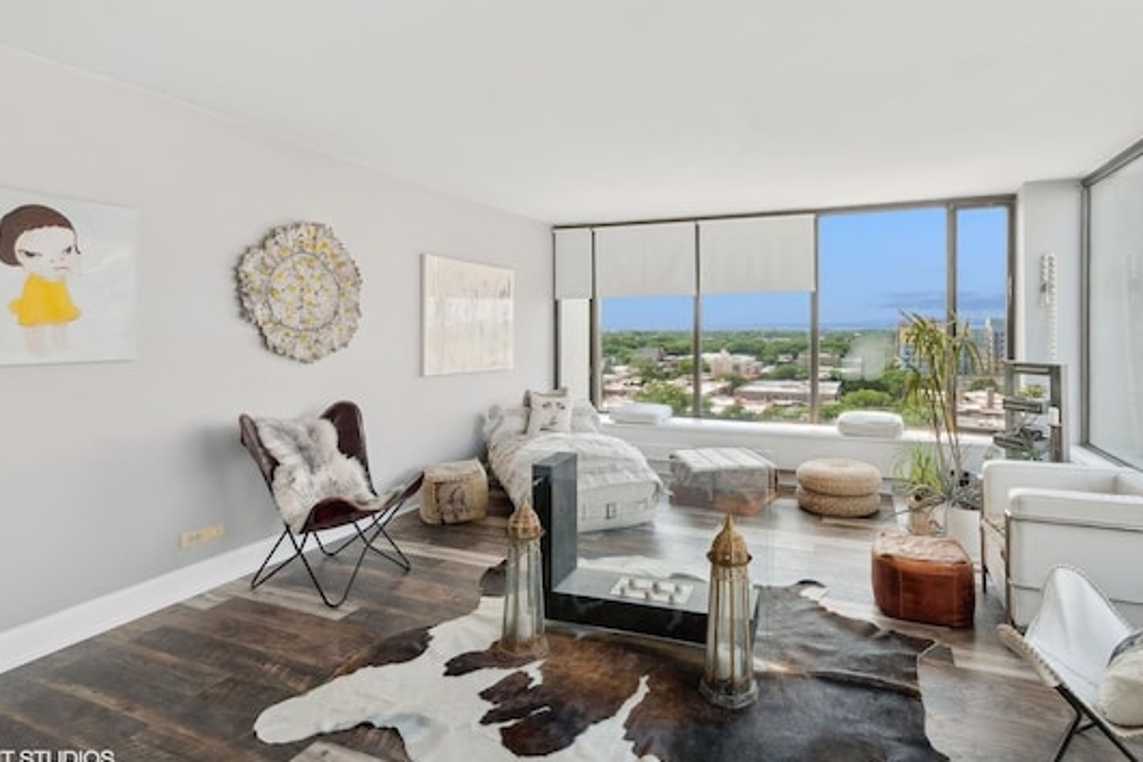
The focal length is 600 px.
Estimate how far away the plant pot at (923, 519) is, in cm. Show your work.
Endpoints: (906, 519), (946, 519)
True size ~ 25.8 cm
Size in the image = 946 - 906 = 40 px
Depth = focal length * true size / size in the image = 600 * 25.8 / 40 = 387.0 cm
